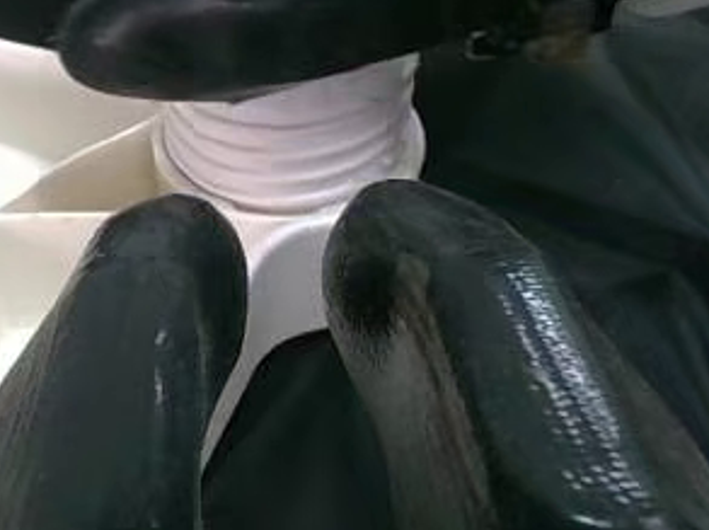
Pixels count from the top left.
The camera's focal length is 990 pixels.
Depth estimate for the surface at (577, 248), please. 22.0 cm
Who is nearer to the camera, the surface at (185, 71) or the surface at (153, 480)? the surface at (153, 480)
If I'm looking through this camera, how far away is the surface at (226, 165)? 15.8 cm
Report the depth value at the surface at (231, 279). 9.4 cm
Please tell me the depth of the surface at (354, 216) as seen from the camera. 9.8 cm
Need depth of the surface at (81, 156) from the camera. 17.3 cm
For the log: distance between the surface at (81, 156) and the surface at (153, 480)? 12.3 cm
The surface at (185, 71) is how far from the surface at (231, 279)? 3.8 cm
